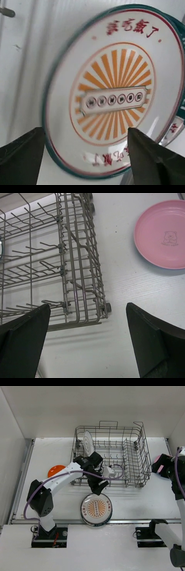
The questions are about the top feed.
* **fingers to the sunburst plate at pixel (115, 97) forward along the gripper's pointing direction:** 8.1 cm
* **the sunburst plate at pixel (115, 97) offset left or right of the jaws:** 3.2 cm to the right
